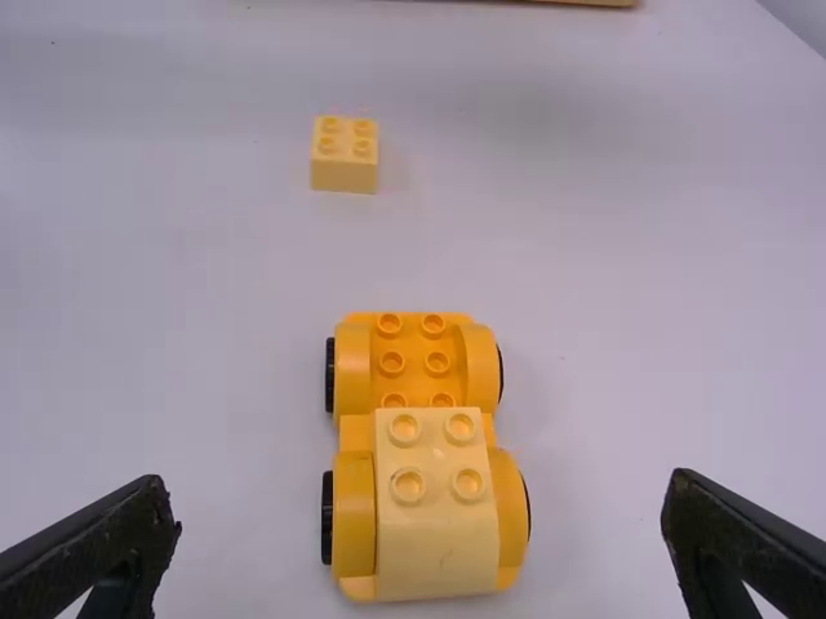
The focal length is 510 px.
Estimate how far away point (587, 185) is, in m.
0.284
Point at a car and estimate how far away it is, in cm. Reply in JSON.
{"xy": [414, 363], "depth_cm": 18.0}
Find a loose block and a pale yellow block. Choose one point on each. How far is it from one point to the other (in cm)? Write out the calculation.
Loose block: at (343, 156), depth ≈ 24.2 cm
Pale yellow block: at (436, 517), depth ≈ 13.3 cm
Gap across the image ≈ 13.5 cm
Depth gap = 24.2 - 13.3 = 10.9 cm
Distance = sqrt(gap across the image^2 + depth gap^2) = sqrt(13.5^2 + 10.9^2) = 17.4 cm
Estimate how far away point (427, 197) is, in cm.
26.1
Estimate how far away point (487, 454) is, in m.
0.144
